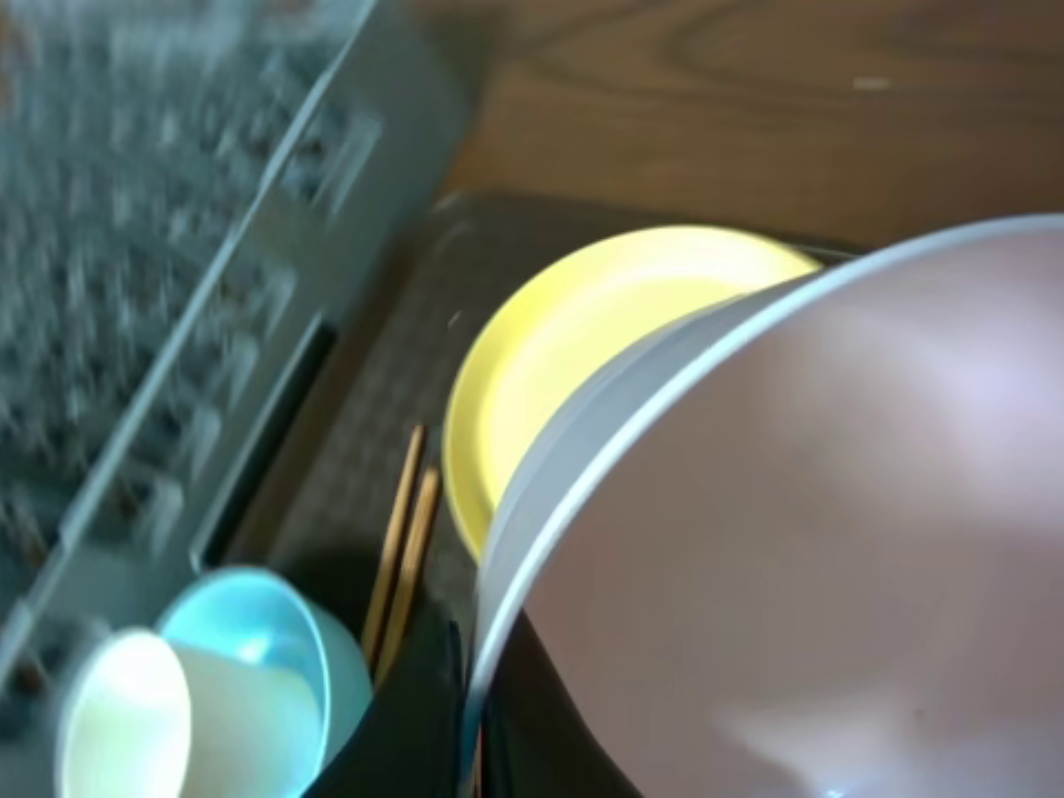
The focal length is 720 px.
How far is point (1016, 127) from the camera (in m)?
0.299
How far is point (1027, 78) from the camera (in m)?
0.305
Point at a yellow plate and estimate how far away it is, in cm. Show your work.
Pixel: (648, 275)
Edges: (444, 473), (725, 228)
Size in pixels = √((725 - 444)² + (473 - 228)²) = 373 px
True size ≈ 16.4 cm
Depth = focal length × true size / size in pixels = 720 × 16.4 / 373 = 31.7 cm
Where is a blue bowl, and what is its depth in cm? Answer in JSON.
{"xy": [238, 617], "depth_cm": 33.4}
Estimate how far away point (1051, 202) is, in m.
0.283
